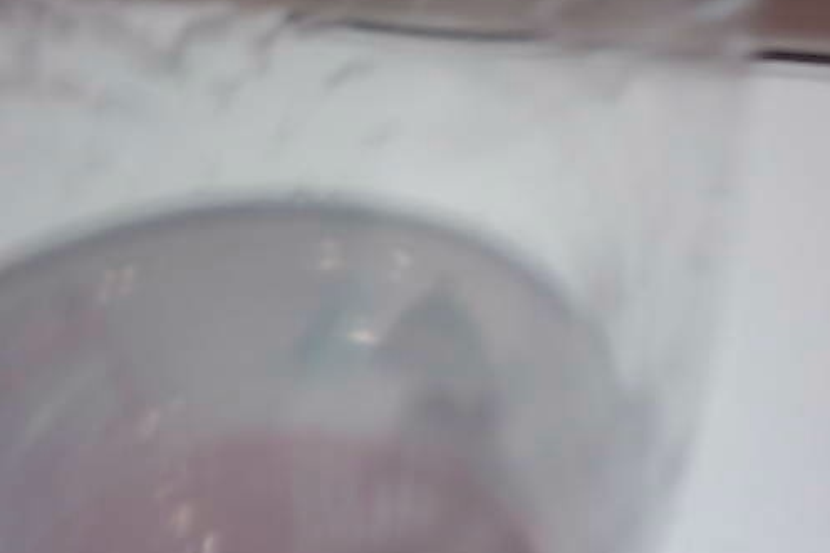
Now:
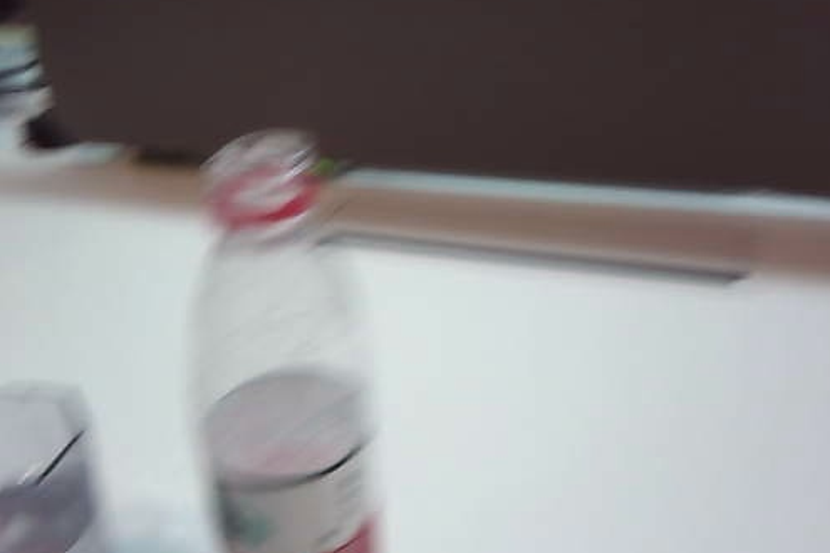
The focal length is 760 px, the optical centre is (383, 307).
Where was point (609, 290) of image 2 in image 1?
[767, 90]
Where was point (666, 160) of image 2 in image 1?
out of view
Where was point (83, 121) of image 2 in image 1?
out of view
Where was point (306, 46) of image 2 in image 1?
out of view
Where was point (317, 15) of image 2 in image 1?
out of view
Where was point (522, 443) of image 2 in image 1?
[682, 358]
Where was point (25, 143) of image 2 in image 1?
out of view
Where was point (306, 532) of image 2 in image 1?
out of view
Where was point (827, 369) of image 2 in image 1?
out of view
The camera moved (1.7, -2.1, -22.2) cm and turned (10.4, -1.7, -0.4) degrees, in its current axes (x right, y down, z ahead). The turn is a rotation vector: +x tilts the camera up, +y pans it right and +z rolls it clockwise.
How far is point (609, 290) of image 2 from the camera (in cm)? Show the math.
Match in image 1: (767, 90)
Lens distortion: small
With the camera's turn undone = (767, 90) rotated by (-10.4, 1.7, 0.4) degrees = (783, 234)
Parallax in x = 783 - 609 = 174 px
Pixels from centre = 783 - 383 = 400 px
Depth = (focal length * move right - pixels from centre * move ahead) / parallax = (760 * 1.7 - 400 * (-22.2)) / 174 = (1292 - (-8880)) / 174 = 10172 / 174 = 58.5 cm
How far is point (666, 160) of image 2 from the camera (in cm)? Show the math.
Match in image 1: out of view, so can't triangulate
Estimated depth ≈ 69.7 cm
